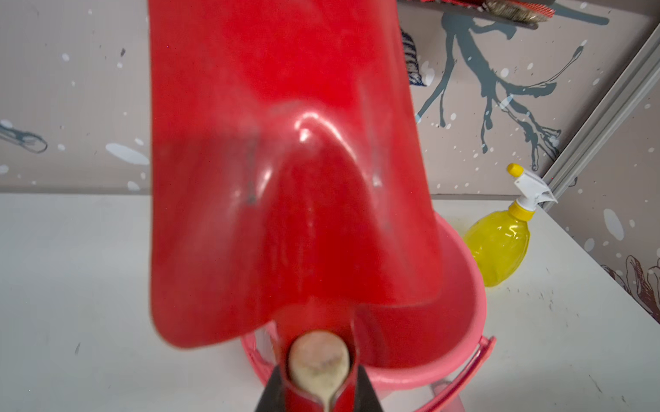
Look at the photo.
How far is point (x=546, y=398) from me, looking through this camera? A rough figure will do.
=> About 38 cm
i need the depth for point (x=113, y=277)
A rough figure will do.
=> About 38 cm
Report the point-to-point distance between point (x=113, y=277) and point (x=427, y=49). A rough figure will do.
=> About 59 cm
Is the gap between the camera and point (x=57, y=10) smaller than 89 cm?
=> Yes
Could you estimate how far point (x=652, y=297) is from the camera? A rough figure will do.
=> About 58 cm
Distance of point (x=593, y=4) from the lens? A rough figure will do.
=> About 53 cm
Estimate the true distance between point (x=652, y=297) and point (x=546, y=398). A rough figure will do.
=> About 41 cm
